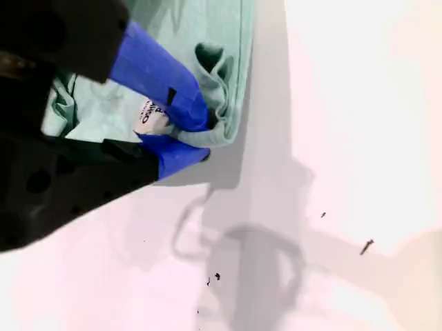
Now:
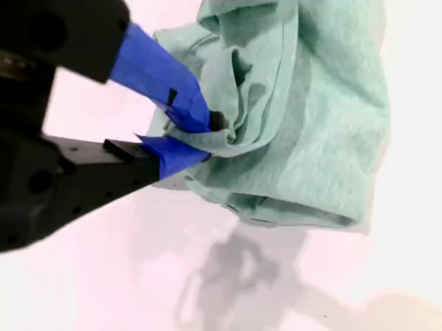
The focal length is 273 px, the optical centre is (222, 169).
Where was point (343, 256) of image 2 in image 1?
[144, 219]
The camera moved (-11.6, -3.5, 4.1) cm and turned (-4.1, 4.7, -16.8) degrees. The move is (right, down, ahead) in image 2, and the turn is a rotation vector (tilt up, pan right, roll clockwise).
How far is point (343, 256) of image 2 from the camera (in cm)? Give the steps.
In image 1: (144, 219)
Lens distortion: small
Without the rotation = (144, 219) rotated by (4.1, -4.7, 16.8) degrees = (111, 172)
Shift in x = 111 - 343 = -232 px
Pixels from centre = 111 - 222 = -111 px
Depth = (focal length · move right - pixels from centre · move ahead) / shift = (273 · (-11.6) - (-111) · 4.1) / (-232) = (-3166.8 - (-455.1)) / (-232) = -2711.7 / (-232) = 11.7 cm
